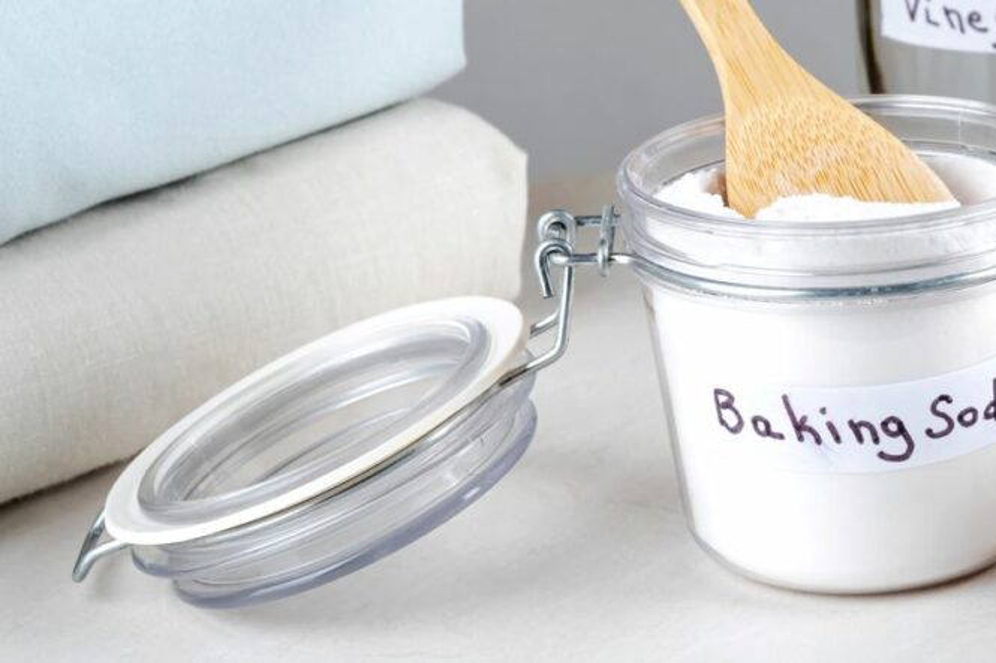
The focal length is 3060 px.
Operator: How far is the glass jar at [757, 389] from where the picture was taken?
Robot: 0.589 metres
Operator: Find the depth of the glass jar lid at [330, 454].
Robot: 0.604 metres
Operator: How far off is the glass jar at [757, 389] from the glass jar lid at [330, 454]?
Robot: 0.087 metres
